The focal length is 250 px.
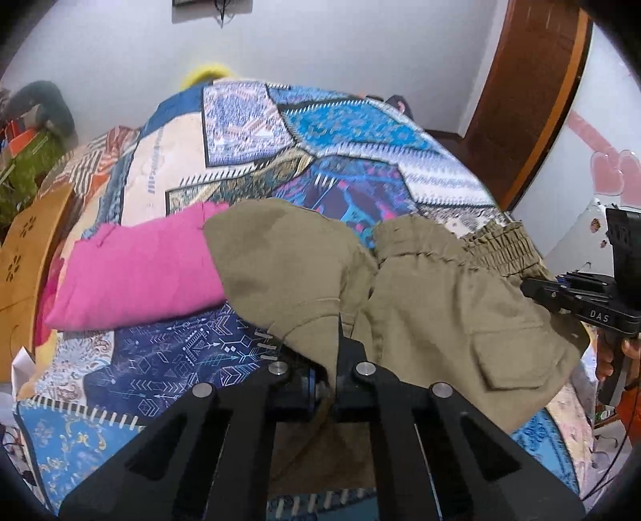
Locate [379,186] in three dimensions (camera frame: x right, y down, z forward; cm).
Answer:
(7.2, -8.8, 28.9)

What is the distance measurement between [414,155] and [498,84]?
2016mm

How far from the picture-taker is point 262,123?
0.437 metres

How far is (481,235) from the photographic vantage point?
8.47 inches

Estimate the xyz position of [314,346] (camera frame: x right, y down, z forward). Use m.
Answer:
(-0.002, 0.034, 0.091)

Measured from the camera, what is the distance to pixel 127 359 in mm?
142

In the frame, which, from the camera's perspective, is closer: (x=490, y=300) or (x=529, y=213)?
(x=490, y=300)

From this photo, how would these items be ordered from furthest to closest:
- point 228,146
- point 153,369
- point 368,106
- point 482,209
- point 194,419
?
point 368,106 → point 228,146 → point 482,209 → point 153,369 → point 194,419

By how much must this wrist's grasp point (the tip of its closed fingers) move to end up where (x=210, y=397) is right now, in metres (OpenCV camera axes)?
(-0.033, 0.008, -0.070)

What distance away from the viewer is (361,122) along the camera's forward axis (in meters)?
0.429

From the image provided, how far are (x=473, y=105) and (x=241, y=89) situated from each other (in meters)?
2.144

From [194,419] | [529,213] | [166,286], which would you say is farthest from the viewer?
[529,213]

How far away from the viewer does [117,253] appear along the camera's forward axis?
0.716 feet

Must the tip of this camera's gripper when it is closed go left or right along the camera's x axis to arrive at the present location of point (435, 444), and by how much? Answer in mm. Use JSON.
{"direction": "right", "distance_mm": 33}

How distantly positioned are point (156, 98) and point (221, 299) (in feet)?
4.558

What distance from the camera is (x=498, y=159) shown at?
153.7 centimetres

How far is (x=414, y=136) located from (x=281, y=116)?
28.1 cm

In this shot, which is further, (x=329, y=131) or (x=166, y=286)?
(x=329, y=131)

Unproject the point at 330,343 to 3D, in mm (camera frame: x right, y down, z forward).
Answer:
(4, 33, 92)

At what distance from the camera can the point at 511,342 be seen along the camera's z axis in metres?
0.140

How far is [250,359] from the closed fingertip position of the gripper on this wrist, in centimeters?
6.8

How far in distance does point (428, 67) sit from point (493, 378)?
1998 mm

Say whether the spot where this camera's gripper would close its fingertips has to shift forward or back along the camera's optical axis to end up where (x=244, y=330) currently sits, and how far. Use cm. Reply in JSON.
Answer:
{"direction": "forward", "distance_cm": 4.3}

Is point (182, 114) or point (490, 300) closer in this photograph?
point (490, 300)

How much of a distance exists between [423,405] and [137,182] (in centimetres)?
47.8

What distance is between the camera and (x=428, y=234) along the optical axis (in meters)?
0.192

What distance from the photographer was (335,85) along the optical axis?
50.02 inches
